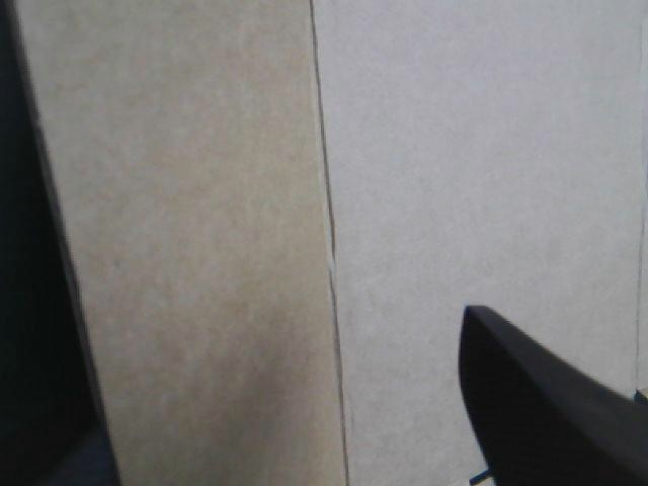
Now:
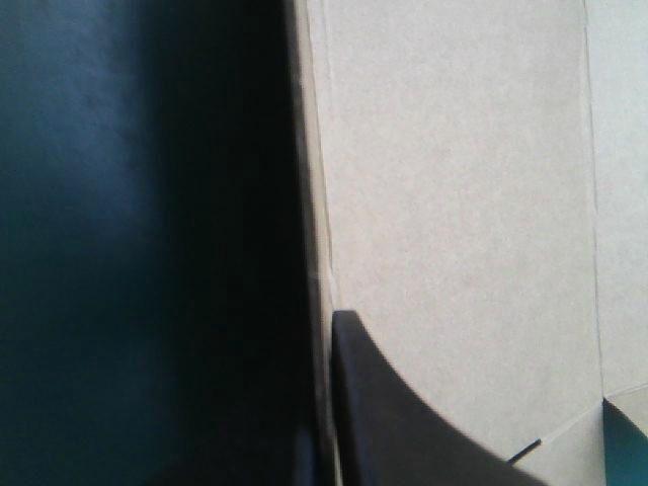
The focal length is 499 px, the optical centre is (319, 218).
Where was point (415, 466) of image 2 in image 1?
on the gripper
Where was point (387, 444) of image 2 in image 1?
on the gripper
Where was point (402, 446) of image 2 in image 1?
on the gripper
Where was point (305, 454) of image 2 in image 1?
on the gripper
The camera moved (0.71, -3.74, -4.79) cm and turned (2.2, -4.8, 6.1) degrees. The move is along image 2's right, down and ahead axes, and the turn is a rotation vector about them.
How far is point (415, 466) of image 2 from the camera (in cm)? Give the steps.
Match in image 1: it moves with the camera, so can't triangulate
Depth by eye ≈ 6.1 cm
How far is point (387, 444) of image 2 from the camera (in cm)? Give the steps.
Match in image 1: it moves with the camera, so can't triangulate
Depth by eye ≈ 6.6 cm
